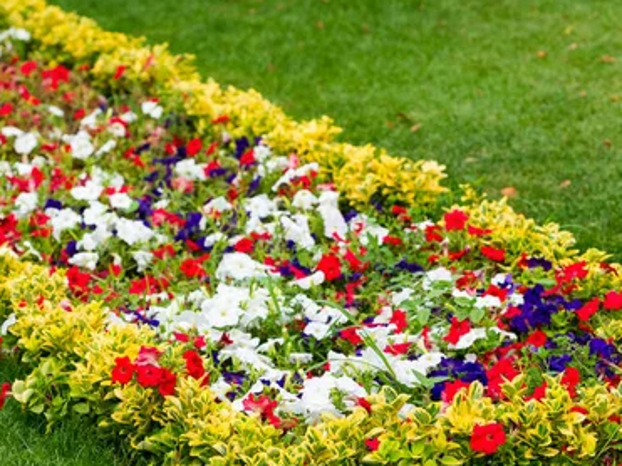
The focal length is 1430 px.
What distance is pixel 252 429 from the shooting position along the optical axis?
14.9ft

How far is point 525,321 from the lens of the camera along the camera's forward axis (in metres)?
5.51

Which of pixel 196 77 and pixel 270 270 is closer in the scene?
pixel 270 270

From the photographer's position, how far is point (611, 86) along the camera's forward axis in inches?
351

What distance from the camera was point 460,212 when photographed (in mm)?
6373

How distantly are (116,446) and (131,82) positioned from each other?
4.03m

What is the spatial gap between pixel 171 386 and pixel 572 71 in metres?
5.21

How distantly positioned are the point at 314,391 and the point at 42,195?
258cm

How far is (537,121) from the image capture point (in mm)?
8399

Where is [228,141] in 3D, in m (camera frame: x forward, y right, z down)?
(7.78, -0.45, -0.50)

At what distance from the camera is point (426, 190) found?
6782mm

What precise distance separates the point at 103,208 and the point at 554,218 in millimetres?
2168

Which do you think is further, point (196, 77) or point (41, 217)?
point (196, 77)

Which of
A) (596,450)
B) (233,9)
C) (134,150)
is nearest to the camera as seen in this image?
(596,450)

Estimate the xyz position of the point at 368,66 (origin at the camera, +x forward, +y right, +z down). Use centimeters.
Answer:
(965, 38, -112)

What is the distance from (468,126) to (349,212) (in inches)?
66.8

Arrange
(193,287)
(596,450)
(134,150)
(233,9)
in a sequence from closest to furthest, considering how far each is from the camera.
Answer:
(596,450)
(193,287)
(134,150)
(233,9)

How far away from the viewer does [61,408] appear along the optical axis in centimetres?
497

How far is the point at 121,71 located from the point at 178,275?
2.67 meters

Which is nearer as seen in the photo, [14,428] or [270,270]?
[14,428]

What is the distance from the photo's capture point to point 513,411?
4550 mm

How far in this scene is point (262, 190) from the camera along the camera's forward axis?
722 cm

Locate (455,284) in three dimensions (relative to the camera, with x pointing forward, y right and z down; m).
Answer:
(5.89, 0.59, 0.21)
